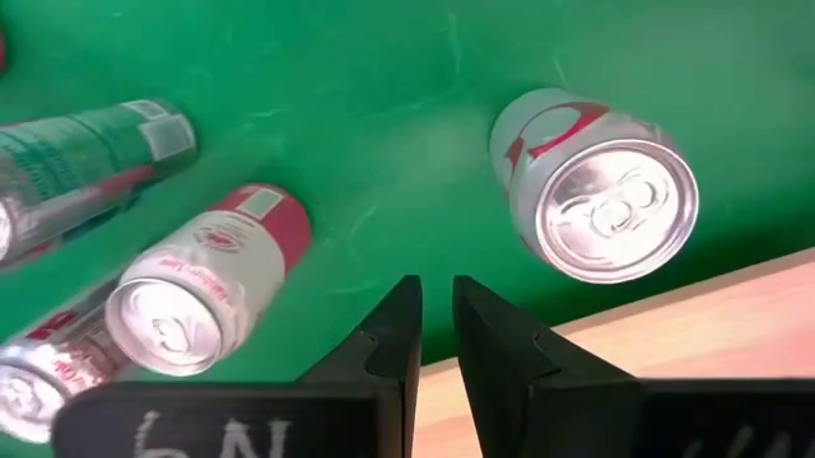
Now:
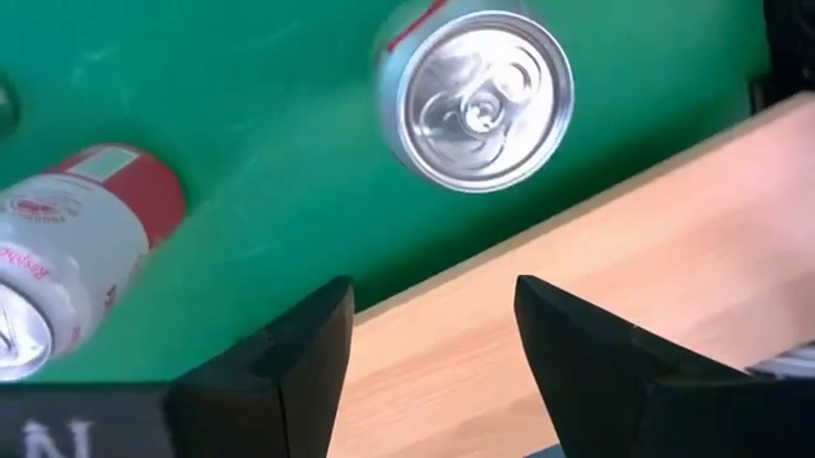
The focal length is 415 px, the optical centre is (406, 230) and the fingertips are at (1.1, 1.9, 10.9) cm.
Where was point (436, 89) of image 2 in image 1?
[571, 195]
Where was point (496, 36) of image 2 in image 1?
[632, 157]
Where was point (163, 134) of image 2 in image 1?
[303, 180]
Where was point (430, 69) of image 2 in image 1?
[568, 178]
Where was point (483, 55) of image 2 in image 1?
[618, 171]
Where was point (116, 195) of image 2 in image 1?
[269, 232]
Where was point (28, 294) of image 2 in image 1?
[211, 309]
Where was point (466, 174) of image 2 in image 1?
[587, 266]
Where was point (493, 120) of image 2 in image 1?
[620, 224]
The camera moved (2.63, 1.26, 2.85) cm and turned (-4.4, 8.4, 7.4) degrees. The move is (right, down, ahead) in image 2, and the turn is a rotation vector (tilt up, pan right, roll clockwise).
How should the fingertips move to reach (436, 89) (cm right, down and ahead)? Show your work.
In image 1: (571, 195)
Lens distortion: small
With the camera's turn undone = (571, 195) rotated by (4.4, -8.4, -7.4) degrees = (498, 148)
Shift in x = 498 - 436 = 62 px
Pixels from centre = 498 - 406 = 92 px
Depth = (focal length * move right - pixels from centre * move ahead) / shift = (415 * 2.63 - 92 * 2.85) / 62 = (1091.45 - 262.2) / 62 = 829.25 / 62 = 13.4 cm
Right of the camera = (x - centre x) * depth / focal length = (436 - 406) * 13.4 / 415 = 1.0 cm
Down from the camera = (y - centre y) * depth / focal length = (89 - 230) * 13.4 / 415 = -4.6 cm
From the fingertips = (right, down, depth) - fingertips = (1.0, -4.6, 13.4) - (1.1, 1.9, 10.9) = (-0.1, -6.5, 2.5) cm
If I closed now, would that point be between the fingertips? no
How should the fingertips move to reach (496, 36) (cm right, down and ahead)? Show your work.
In image 1: (632, 157)
Lens distortion: small
With the camera's turn undone = (632, 157) rotated by (4.4, -8.4, -7.4) degrees = (549, 106)
Shift in y = 106 - 36 = 70 px
Pixels from centre = 106 - 230 = -124 px
Depth = (focal length * move down - pixels from centre * move ahead) / shift = (415 * 1.26 - (-124) * 2.85) / 70 = (522.9 - (-353.4)) / 70 = 876.3 / 70 = 12.5 cm
Right of the camera = (x - centre x) * depth / focal length = (496 - 406) * 12.5 / 415 = 2.7 cm
Down from the camera = (y - centre y) * depth / focal length = (36 - 230) * 12.5 / 415 = -5.8 cm
From the fingertips = (right, down, depth) - fingertips = (2.7, -5.8, 12.5) - (1.1, 1.9, 10.9) = (1.6, -7.7, 1.6) cm
If I closed now, would that point be between the fingertips? no
